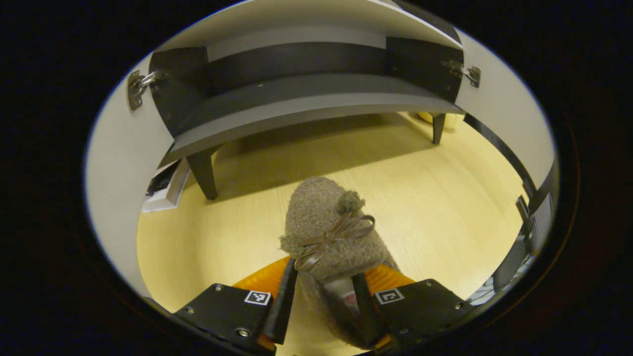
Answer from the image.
Input: Depth to the point at (381, 264), please. Answer in a sentence.
Output: The camera is separated from the point at (381, 264) by 10 centimetres.
Input: The pale wooden floor at (445, 197) is how far from the camera? Answer in a sentence.
Output: The camera is separated from the pale wooden floor at (445, 197) by 20 centimetres.
Input: Can you see whether the brown slipper at (332, 233) or the shoe cabinet at (296, 103) is farther from the camera? Answer in a sentence.
Output: Out of the brown slipper at (332, 233) and the shoe cabinet at (296, 103), the one further from the camera is the shoe cabinet.
Input: What depth would a depth sensor at the camera report for the point at (284, 205)? Answer in a sentence.
Output: The point at (284, 205) appears at a camera distance of 21 centimetres.
